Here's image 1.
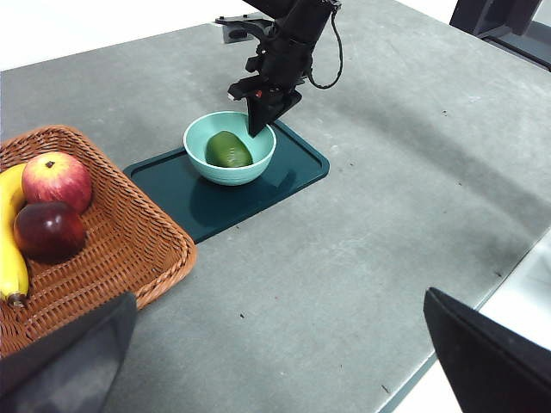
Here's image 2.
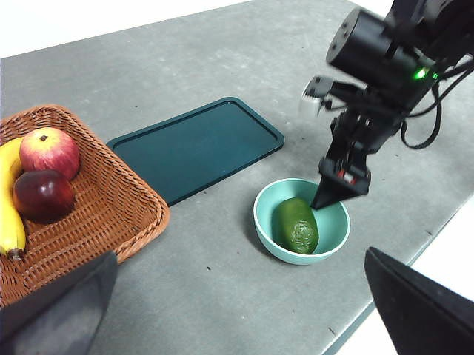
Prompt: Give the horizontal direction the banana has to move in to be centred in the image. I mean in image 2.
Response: Right

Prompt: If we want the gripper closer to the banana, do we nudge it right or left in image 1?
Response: Left

